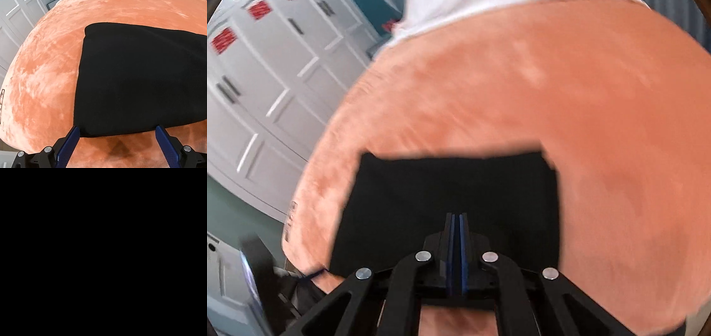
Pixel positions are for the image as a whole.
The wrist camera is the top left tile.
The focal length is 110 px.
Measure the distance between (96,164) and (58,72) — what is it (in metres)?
0.211

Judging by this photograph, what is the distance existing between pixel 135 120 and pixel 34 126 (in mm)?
209

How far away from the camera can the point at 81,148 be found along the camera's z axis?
15.4cm

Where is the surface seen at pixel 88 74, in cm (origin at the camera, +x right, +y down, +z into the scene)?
(-2.4, -1.4, 16.7)

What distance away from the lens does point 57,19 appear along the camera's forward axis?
1.491 feet

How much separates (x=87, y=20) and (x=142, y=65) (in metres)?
0.313

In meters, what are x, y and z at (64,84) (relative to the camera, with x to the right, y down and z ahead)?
(-0.082, -0.001, 0.219)

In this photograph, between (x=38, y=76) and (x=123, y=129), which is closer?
(x=123, y=129)

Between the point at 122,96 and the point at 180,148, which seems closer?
the point at 180,148

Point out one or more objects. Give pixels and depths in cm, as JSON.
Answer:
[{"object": "black pants", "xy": [152, 79], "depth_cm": 13.8}, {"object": "bed", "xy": [48, 65], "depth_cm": 27.1}]

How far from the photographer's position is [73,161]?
0.148 meters

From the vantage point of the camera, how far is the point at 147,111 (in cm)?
12.3

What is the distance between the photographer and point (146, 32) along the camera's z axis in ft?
0.595

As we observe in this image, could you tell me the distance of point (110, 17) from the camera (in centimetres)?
32.7

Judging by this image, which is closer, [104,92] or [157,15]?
[104,92]

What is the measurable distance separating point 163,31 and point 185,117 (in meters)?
0.172

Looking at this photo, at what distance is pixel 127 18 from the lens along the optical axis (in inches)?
11.99

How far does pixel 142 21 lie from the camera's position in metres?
0.284
